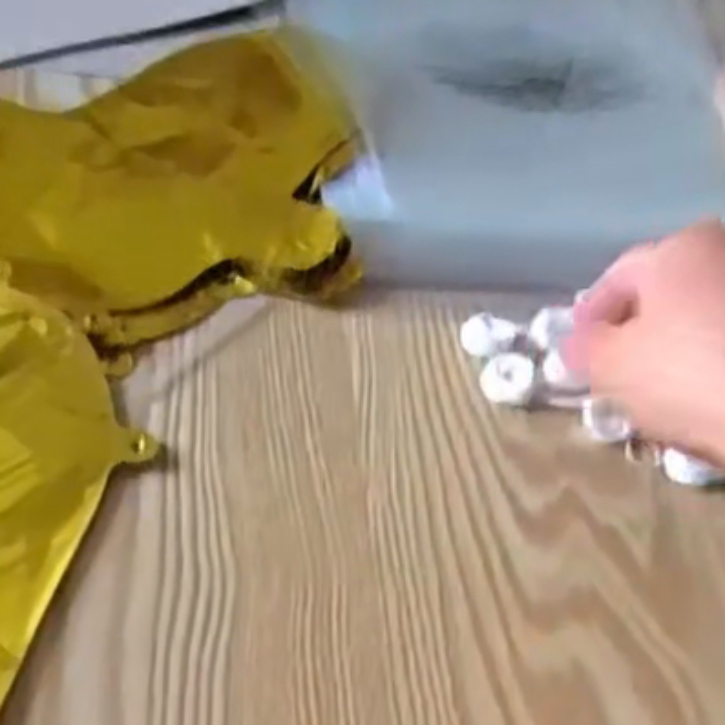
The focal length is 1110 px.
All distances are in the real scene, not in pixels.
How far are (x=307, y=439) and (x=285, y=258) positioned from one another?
97 millimetres

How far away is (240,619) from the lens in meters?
0.379

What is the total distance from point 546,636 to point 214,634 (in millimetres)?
118

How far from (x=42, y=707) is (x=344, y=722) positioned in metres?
0.099

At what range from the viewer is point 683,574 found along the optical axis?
430 millimetres

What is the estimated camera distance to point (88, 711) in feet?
1.121

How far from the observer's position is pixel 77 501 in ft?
1.299

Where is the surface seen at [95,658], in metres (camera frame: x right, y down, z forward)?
(-0.088, 0.099, 0.356)

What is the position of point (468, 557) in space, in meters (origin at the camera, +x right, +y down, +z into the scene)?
(0.039, 0.073, 0.417)

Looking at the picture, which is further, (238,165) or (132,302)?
(238,165)

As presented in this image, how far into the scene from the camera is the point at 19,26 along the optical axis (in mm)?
615

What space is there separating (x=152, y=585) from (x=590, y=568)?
16.4cm

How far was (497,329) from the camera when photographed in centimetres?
49.5

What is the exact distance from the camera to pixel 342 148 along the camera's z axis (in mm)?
551

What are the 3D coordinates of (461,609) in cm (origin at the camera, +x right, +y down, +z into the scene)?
(3.5, 8.8, 39.9)

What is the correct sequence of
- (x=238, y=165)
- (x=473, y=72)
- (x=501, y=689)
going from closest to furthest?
1. (x=501, y=689)
2. (x=238, y=165)
3. (x=473, y=72)

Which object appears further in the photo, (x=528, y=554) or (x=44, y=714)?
(x=528, y=554)

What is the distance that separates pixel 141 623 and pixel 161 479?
6.4cm

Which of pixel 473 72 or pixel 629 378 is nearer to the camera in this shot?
pixel 629 378

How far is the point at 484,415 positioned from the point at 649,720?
0.463 feet

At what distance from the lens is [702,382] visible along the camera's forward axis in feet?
1.137

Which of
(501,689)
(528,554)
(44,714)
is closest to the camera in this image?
(44,714)

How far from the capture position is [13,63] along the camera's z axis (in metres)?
0.590
